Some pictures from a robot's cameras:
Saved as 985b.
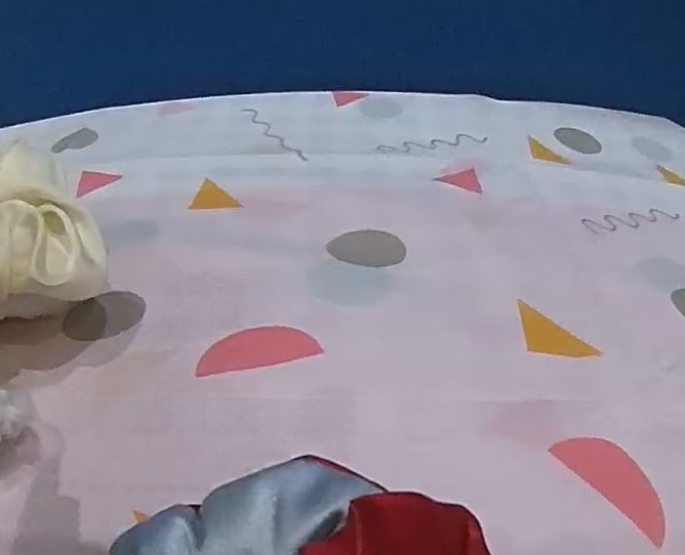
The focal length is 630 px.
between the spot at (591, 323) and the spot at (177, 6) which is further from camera The spot at (177, 6)
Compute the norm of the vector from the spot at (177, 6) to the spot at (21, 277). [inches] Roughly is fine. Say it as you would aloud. Eleven inches
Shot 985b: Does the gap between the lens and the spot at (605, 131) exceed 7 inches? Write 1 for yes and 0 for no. 1
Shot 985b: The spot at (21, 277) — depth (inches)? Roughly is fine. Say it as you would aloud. Seven inches
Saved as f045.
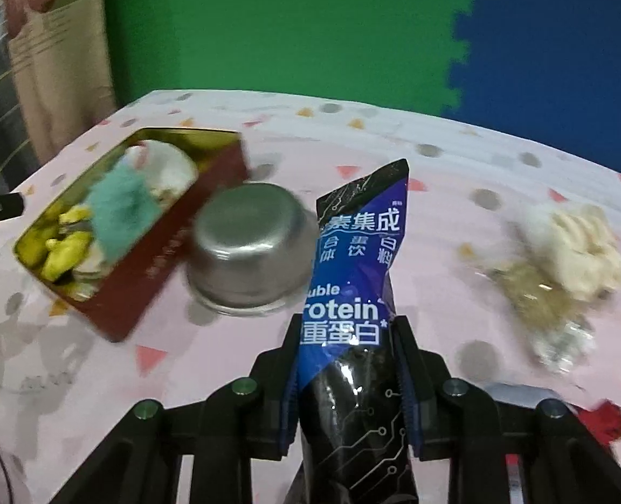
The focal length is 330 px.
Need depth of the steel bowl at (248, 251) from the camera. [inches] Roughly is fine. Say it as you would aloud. Nine inches
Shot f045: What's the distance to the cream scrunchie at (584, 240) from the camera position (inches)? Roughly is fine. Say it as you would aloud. Seven inches
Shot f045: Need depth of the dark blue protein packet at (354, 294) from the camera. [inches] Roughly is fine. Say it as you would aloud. Four inches
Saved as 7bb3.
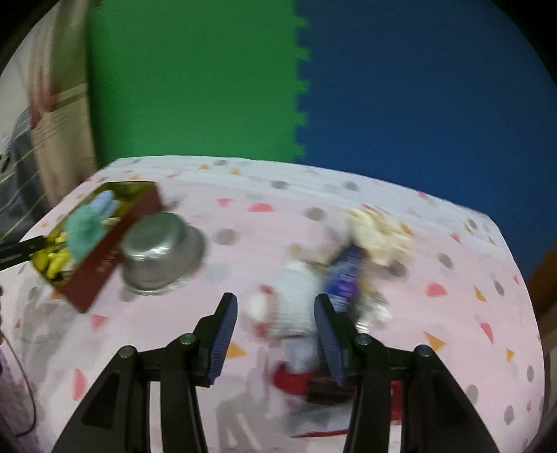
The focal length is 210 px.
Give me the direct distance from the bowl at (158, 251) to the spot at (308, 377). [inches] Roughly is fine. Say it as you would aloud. Eight inches
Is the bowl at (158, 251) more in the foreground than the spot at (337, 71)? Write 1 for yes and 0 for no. 1
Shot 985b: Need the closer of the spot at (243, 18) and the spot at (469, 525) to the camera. The spot at (469, 525)
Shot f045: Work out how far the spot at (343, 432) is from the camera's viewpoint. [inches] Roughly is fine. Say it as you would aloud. Three inches
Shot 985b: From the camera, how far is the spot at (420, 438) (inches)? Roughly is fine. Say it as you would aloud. Seven inches
